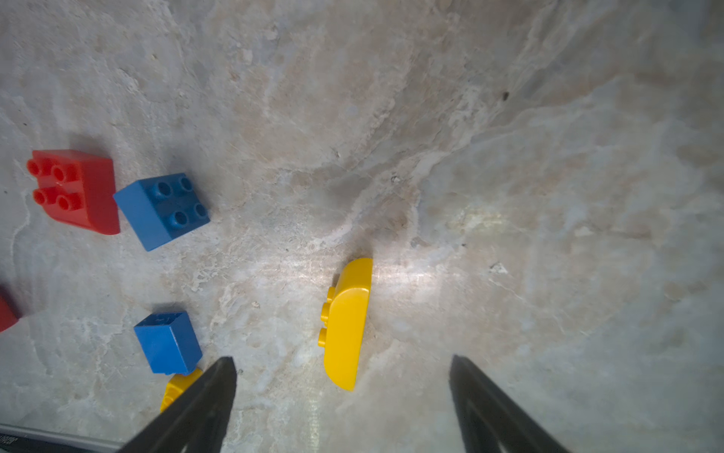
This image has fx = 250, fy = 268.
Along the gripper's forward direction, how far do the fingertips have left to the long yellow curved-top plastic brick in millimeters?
Roughly 34 mm

